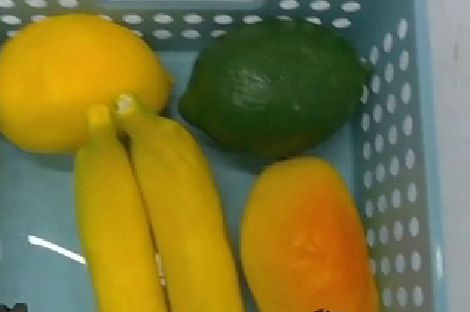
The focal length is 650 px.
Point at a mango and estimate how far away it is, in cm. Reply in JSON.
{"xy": [302, 247], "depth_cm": 29.6}
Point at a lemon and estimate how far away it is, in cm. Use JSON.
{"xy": [75, 60], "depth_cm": 28.7}
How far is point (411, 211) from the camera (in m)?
0.282
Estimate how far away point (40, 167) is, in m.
0.341
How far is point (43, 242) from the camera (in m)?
0.337
